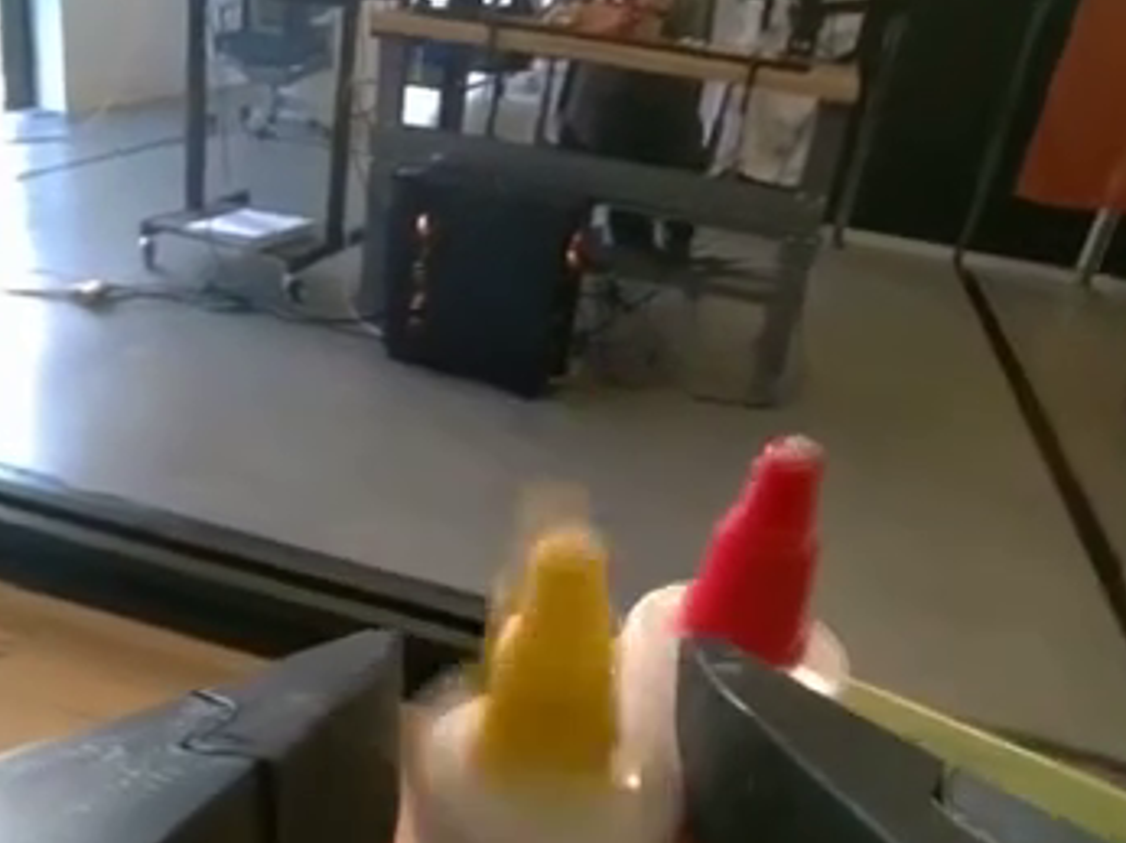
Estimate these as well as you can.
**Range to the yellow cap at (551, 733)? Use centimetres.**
9.7 cm.

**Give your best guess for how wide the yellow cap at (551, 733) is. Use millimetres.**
11 mm.

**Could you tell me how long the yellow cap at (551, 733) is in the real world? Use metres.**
0.022 m.

